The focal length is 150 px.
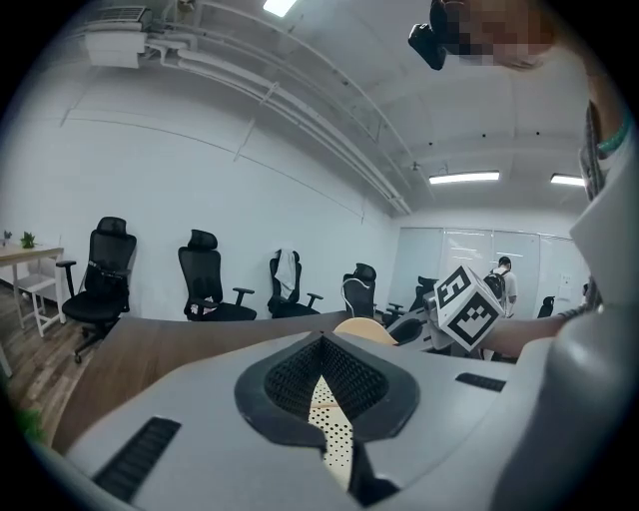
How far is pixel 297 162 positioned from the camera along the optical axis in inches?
78.31

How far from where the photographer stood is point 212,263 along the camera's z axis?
1.39 metres

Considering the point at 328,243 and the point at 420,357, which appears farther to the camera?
the point at 328,243

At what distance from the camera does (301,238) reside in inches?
84.45

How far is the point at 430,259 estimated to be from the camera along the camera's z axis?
2.97 m

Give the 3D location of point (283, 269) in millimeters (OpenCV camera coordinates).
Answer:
(-445, 155, 1822)

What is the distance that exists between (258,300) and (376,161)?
11.686 ft

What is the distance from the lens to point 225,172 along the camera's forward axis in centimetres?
143.8

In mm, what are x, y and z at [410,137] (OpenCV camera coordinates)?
(1799, -2368, 2233)

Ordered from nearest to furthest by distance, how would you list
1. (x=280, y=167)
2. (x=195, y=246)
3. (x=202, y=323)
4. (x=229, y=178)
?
(x=202, y=323) → (x=195, y=246) → (x=229, y=178) → (x=280, y=167)

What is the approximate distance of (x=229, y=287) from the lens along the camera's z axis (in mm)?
1601

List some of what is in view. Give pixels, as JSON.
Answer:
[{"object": "hanger", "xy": [365, 328]}]

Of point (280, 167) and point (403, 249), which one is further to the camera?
point (403, 249)

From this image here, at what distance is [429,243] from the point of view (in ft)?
9.98

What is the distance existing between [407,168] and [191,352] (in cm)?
425.8

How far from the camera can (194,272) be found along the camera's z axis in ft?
3.76

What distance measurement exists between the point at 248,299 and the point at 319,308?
1185mm

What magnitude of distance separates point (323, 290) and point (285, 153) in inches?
86.52
